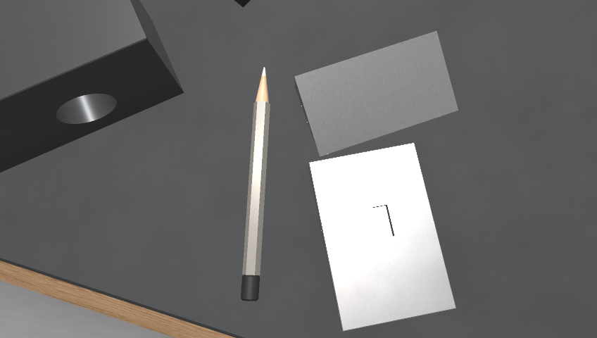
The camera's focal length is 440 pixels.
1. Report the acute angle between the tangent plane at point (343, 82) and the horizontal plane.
Around 19°.
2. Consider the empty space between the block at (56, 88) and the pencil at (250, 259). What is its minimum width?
Around 47mm.
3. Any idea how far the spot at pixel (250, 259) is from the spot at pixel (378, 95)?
Around 127mm.
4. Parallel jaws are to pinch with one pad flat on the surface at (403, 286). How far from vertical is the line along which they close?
Around 0°.
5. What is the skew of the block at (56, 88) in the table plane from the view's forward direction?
Around 66°.
